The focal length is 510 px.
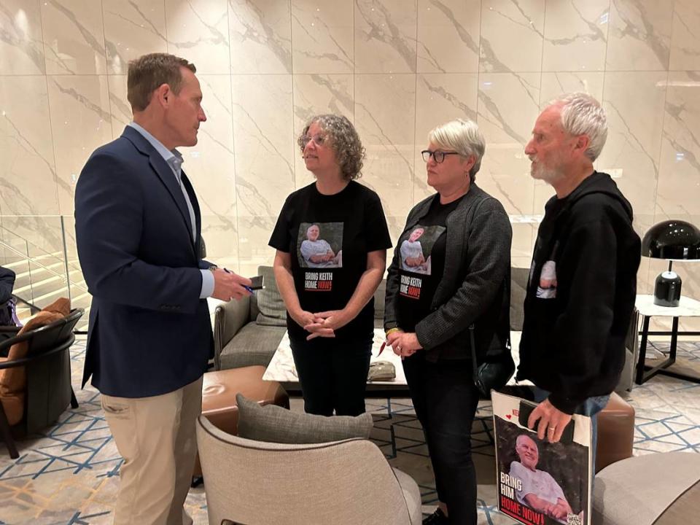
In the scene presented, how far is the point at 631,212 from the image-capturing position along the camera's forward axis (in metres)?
1.48

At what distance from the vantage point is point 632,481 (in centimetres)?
177

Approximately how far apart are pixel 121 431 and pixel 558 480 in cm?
134

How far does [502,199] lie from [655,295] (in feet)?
5.43

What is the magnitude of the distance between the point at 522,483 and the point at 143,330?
4.19ft

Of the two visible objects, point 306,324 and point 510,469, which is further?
point 306,324

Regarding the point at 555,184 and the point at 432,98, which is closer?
the point at 555,184

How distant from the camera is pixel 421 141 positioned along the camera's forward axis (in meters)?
4.98

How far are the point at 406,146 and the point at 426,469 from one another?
3175 millimetres

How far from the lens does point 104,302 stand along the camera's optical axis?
5.02 feet

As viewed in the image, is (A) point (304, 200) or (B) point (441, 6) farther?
(B) point (441, 6)

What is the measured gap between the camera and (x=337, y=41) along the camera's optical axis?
4840 millimetres

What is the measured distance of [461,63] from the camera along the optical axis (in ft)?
15.9

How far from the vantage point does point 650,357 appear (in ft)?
14.6

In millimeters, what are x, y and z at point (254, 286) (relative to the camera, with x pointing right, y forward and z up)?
(-391, 2105, -100)

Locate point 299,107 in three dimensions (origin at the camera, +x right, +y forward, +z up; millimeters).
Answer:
(-493, 4977, 1506)

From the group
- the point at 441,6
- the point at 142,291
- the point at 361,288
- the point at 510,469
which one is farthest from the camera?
the point at 441,6

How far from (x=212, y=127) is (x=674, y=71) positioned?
14.5 feet

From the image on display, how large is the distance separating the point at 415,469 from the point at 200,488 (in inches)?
43.8

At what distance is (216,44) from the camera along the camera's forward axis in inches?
193

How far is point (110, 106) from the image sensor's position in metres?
5.11

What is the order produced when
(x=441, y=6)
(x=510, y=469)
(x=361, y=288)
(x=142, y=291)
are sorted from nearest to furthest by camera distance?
(x=142, y=291), (x=510, y=469), (x=361, y=288), (x=441, y=6)

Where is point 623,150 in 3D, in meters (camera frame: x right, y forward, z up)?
(2.64, 4.93, 1.08)
